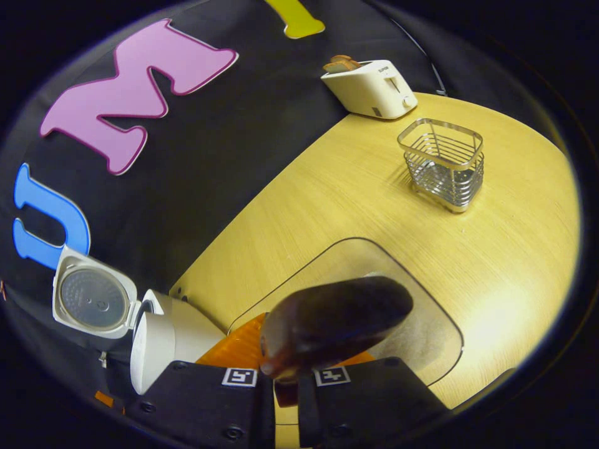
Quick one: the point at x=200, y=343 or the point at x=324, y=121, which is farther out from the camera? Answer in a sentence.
As for the point at x=324, y=121 and the point at x=200, y=343, the farther away is the point at x=324, y=121.
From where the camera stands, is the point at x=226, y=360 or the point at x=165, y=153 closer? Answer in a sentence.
Looking at the point at x=226, y=360 and the point at x=165, y=153, what sits nearer the lens is the point at x=226, y=360.
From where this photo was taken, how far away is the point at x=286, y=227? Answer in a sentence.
Relative to the camera, the point at x=286, y=227 sits at a depth of 42.6 centimetres.
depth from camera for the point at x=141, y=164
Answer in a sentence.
The camera is separated from the point at x=141, y=164 by 28.9 centimetres.
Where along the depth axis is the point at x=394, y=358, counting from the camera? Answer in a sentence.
From where the picture was taken, the point at x=394, y=358 is about 6.4 centimetres away.
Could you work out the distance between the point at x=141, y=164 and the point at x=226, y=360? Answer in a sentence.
The direct distance between the point at x=141, y=164 and the point at x=226, y=360 works out to 40.8 centimetres.
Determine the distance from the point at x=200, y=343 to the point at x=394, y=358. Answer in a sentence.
The vector from the point at x=200, y=343 to the point at x=394, y=358 has a length of 27.3 centimetres.
